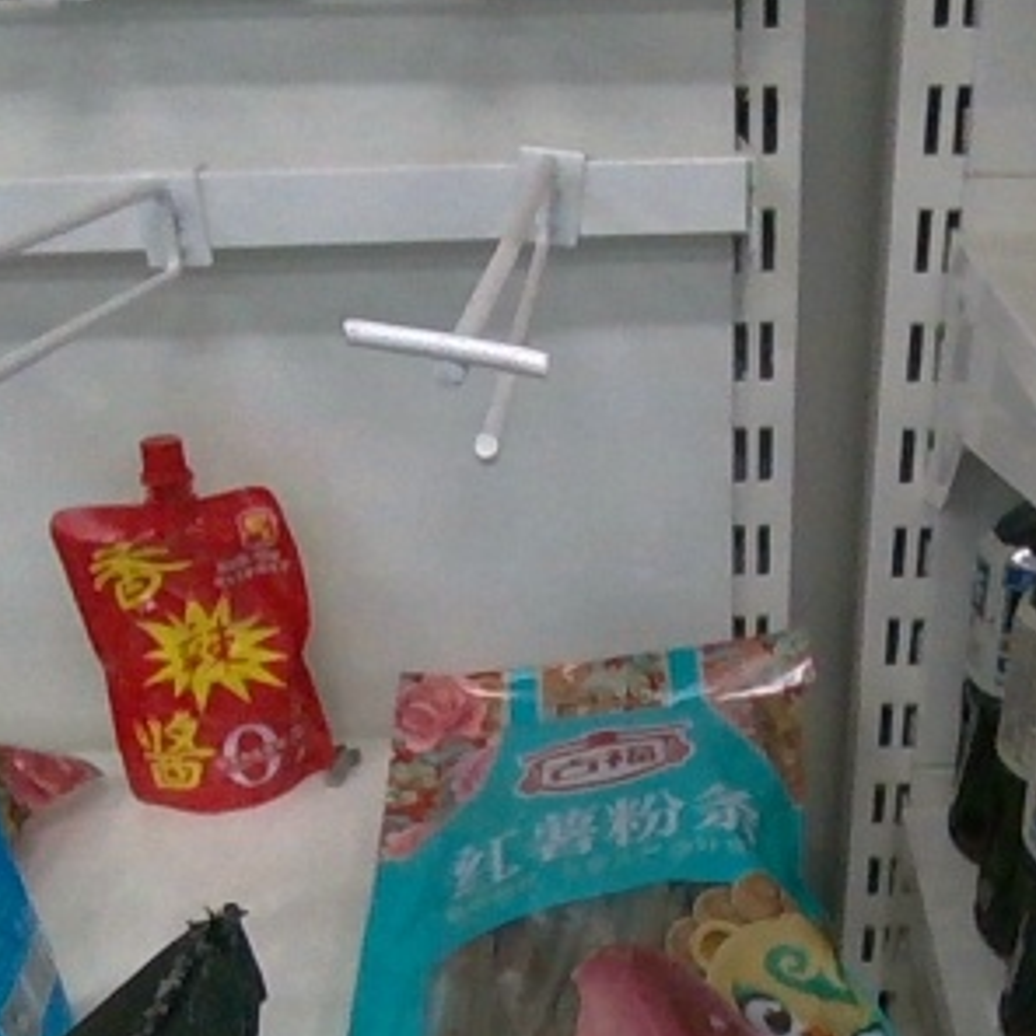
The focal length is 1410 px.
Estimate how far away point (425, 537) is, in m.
0.654
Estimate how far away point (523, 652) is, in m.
0.688
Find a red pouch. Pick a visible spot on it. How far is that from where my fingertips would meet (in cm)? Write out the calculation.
Where the fingertips would meet: at (819, 973), depth ~ 10.0 cm
Red pouch: at (190, 589), depth ~ 60.5 cm
Ahead = object depth - fingertip depth = 60.5 - 10.0 = 50.5 cm
Right of the fingertips ~ -22.6 cm
Down from the fingertips ~ -5.1 cm
Distance = sqrt(ahead**2 + right**2 + down**2) = sqrt(50.5**2 + (-22.6)**2 + (-5.1)**2) = 55.6 cm
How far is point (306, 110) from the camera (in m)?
0.550
